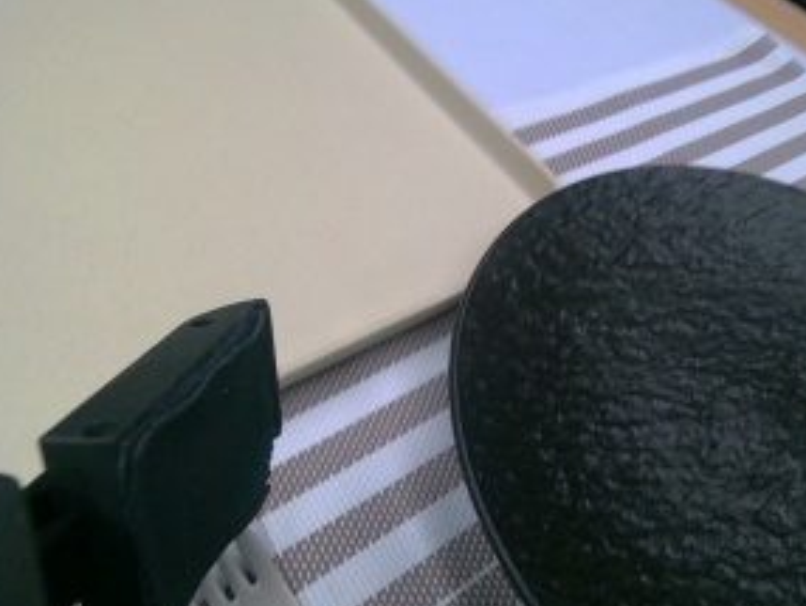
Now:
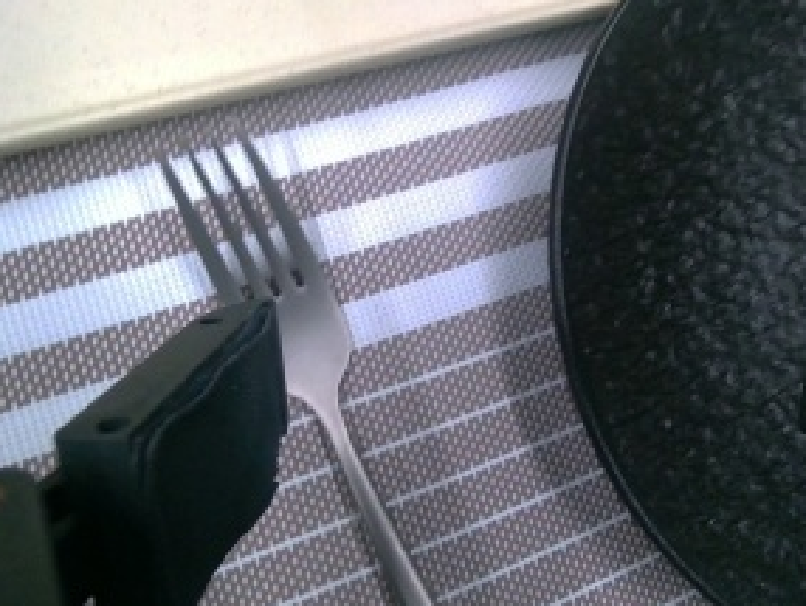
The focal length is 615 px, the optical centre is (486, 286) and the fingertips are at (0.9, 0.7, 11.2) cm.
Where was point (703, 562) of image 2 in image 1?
out of view
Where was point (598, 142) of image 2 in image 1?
[482, 384]
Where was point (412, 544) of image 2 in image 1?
out of view
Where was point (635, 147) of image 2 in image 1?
[514, 381]
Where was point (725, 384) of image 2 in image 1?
[668, 558]
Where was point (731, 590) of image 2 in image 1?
out of view
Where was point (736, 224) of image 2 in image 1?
[622, 418]
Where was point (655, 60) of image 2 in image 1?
[508, 317]
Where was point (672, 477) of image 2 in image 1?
out of view
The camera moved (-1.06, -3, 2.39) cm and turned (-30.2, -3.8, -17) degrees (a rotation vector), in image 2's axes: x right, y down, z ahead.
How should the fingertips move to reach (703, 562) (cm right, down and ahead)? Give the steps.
Same point in image 1: out of view, so can't triangulate
Estimated depth ~ 14.0 cm
Right of the camera = (x - centre x) * depth / focal length = (703 - 486) * 14.0 / 615 = 4.9 cm
Down from the camera = (y - centre y) * depth / focal length = (562 - 286) * 14.0 / 615 = 6.3 cm
Offset = (right, down, depth) - fingertips = (4.9, 6.3, 14.0) - (0.9, 0.7, 11.2) = (4.0, 5.6, 2.8) cm
Between the fingers? no
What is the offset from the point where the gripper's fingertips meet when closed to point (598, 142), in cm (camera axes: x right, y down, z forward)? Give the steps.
Same point in image 1: (482, 384)
Lens distortion: small
Without the rotation = (482, 384) rotated by (30.2, 3.8, 17) degrees = (545, 54)
Parallax in y = 54 - 142 = -88 px
Pixels from centre = 54 - 286 = -232 px
Depth = (focal length * move down - pixels from centre * move ahead) / parallax = (615 * (-3) - (-232) * 2.39) / (-88) = (-1845 - (-554.48)) / (-88) = -1290.52 / (-88) = 14.7 cm
Right of the camera = (x - centre x) * depth / focal length = (598 - 486) * 14.7 / 615 = 2.7 cm
Down from the camera = (y - centre y) * depth / focal length = (142 - 286) * 14.7 / 615 = -3.4 cm
Offset = (right, down, depth) - fingertips = (2.7, -3.4, 14.7) - (0.9, 0.7, 11.2) = (1.8, -4.1, 3.5) cm
Between the fingers? no
